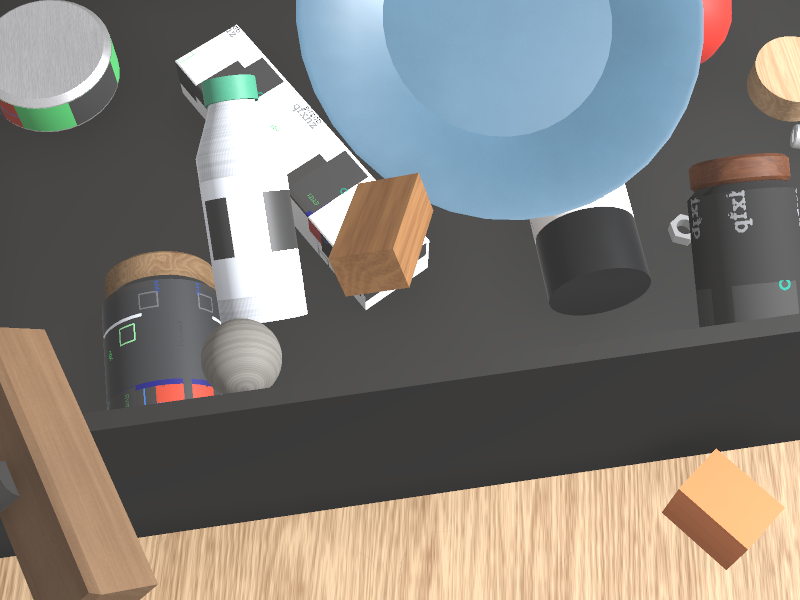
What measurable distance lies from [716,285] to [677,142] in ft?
0.461

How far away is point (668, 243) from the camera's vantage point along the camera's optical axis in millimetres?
756

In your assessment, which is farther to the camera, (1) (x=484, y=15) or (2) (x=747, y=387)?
(1) (x=484, y=15)

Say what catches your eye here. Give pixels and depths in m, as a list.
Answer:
- block [381,235]: 0.599 m

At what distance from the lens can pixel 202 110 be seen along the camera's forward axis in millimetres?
784

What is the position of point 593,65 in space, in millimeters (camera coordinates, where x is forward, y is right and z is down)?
(679, 108, -131)

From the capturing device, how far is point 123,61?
0.812 m

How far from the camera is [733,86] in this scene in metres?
0.808

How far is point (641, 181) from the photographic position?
2.544 feet

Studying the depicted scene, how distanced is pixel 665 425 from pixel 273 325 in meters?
0.238

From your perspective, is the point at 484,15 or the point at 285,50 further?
the point at 285,50

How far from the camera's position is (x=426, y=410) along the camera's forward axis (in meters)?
0.564

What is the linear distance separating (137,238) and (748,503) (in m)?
0.392

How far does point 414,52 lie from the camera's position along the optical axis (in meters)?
0.666

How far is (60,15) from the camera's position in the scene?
2.575ft

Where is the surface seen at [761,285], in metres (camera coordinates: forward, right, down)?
(0.672, 0.199, -0.008)

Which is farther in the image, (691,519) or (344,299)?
(344,299)

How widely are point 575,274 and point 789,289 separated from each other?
0.386 feet
